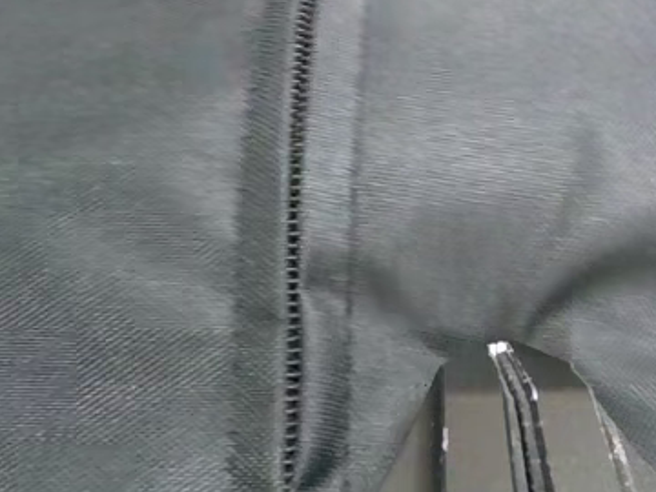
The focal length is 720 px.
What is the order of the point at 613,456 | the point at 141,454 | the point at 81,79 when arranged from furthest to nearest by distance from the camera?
the point at 81,79 → the point at 141,454 → the point at 613,456

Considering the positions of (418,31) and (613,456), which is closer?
(613,456)

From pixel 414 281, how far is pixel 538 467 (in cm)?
3.9

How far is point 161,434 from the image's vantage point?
0.094 metres

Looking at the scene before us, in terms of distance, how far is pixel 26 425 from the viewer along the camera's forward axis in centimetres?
9.9

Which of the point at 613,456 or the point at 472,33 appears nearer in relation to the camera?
the point at 613,456

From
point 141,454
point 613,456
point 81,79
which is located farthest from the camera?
point 81,79

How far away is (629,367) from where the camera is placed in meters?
0.096

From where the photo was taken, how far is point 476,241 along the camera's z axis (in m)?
0.103

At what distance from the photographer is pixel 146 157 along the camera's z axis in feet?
0.371

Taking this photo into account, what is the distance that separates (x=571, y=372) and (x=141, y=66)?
3.44 inches

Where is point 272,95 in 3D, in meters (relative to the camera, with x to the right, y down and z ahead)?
(-0.008, -0.022, 0.113)

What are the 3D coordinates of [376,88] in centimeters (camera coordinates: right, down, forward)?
(0.8, -2.4, 11.2)

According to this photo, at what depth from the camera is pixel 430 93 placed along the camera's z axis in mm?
112

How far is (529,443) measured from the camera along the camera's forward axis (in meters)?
0.068

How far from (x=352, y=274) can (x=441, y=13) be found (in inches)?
1.94

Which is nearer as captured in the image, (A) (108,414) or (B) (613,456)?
(B) (613,456)

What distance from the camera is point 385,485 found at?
0.069m

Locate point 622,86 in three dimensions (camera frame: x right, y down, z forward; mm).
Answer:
(48, -26, 114)

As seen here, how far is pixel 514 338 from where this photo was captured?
9.8 cm

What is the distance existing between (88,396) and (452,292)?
51 mm

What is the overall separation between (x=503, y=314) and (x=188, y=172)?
0.166 ft

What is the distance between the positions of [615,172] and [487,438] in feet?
0.185
